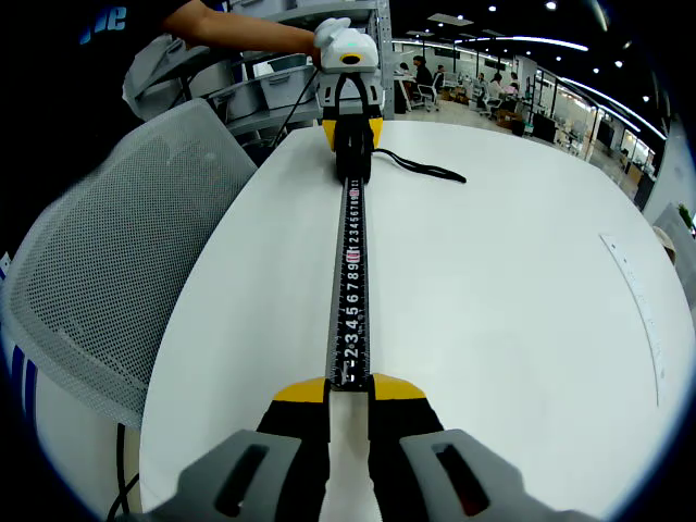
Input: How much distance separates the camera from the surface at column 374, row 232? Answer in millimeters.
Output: 224
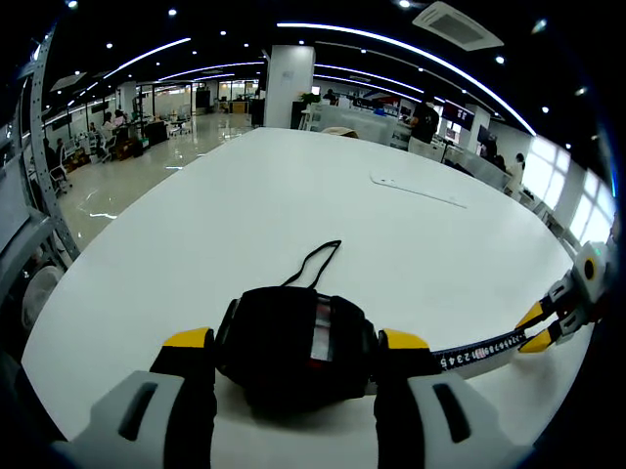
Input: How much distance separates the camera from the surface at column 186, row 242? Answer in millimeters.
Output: 220
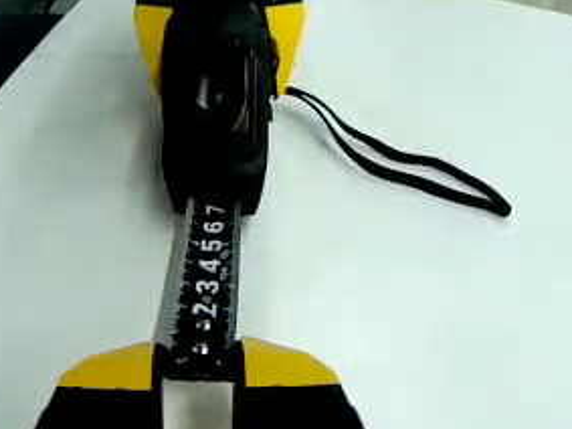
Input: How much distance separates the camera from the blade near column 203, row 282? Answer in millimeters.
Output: 147
